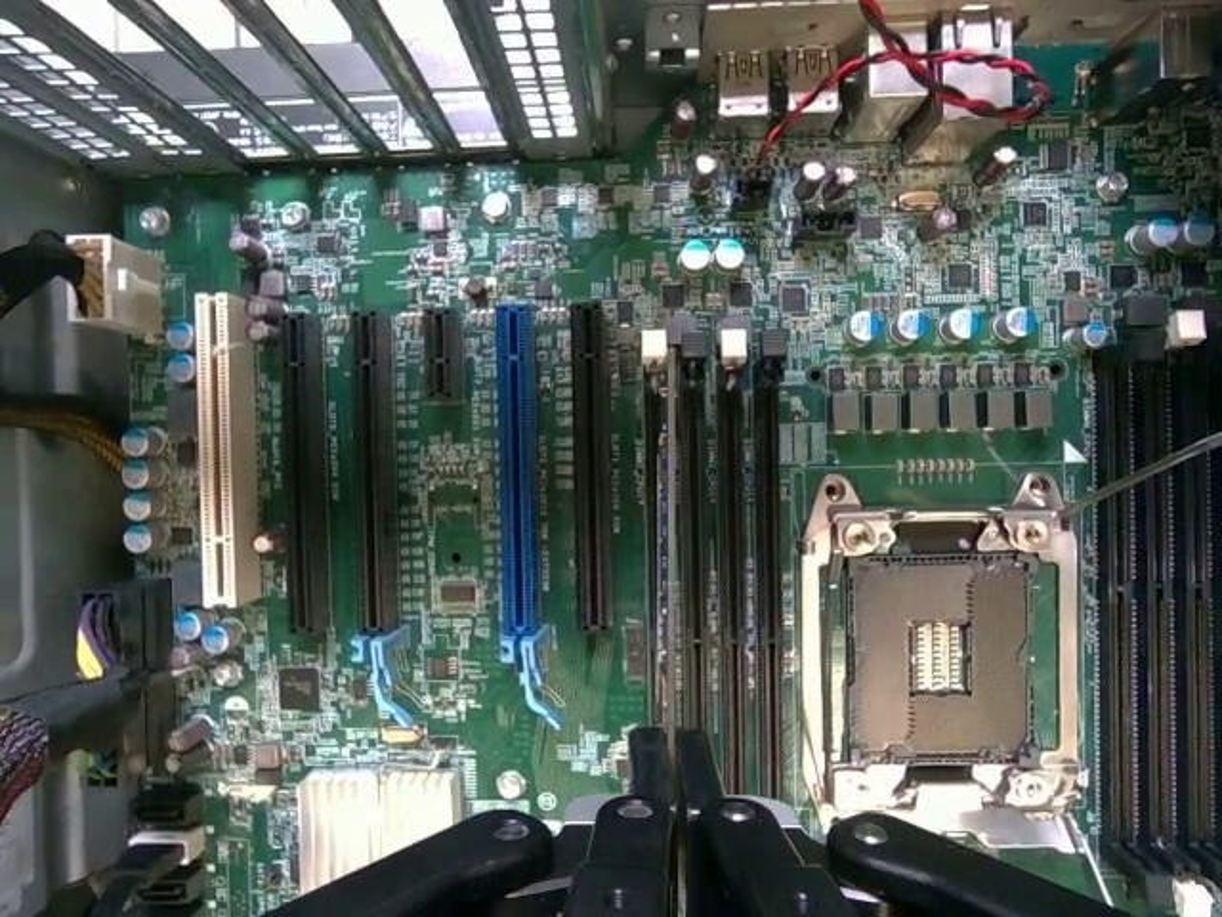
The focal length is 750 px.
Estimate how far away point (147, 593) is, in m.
0.21
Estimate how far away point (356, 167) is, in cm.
21.6
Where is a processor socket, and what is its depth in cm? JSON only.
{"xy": [936, 652], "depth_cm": 21.0}
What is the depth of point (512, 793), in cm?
21.6
